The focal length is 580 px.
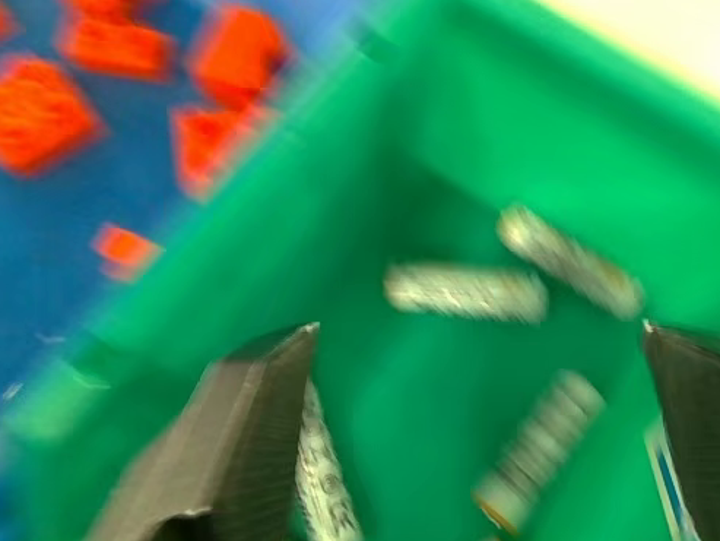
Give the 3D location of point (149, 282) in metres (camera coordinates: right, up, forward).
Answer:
(-0.046, -0.003, 0.130)

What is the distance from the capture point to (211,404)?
0.070 meters

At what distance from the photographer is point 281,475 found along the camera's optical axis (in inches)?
2.99

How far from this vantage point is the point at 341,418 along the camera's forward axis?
20.0 cm

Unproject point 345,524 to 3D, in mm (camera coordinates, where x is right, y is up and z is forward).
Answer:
(-5, -83, 186)

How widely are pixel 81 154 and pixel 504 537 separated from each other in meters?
0.209

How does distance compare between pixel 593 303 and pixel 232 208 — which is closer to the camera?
pixel 232 208

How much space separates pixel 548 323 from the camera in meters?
0.210

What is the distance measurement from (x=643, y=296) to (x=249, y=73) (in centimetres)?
16.9

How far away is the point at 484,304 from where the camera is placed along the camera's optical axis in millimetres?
208

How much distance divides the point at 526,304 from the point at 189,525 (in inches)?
6.73

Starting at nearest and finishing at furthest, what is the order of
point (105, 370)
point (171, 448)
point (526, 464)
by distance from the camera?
1. point (171, 448)
2. point (105, 370)
3. point (526, 464)

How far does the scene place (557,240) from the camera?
209 mm

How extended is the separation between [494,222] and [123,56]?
162 mm

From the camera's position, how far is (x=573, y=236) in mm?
209

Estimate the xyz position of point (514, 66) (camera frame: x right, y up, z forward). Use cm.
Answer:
(4.5, 5.9, 16.8)

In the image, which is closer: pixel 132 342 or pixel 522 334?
pixel 132 342

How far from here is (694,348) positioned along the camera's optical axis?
0.261 ft

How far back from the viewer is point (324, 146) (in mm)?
158

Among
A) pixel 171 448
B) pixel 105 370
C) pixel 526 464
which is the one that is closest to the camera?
pixel 171 448

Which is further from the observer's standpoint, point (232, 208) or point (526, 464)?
point (526, 464)

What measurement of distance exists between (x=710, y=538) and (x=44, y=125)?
0.244 m
